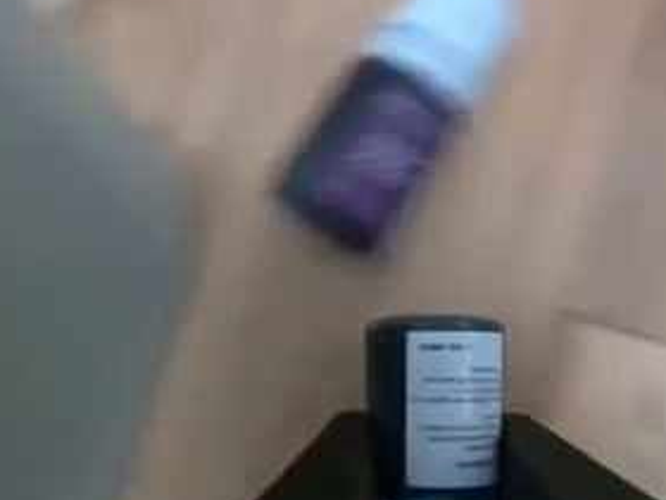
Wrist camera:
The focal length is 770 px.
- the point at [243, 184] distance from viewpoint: 12cm.
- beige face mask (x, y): Beige face mask not found.
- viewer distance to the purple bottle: 10cm.
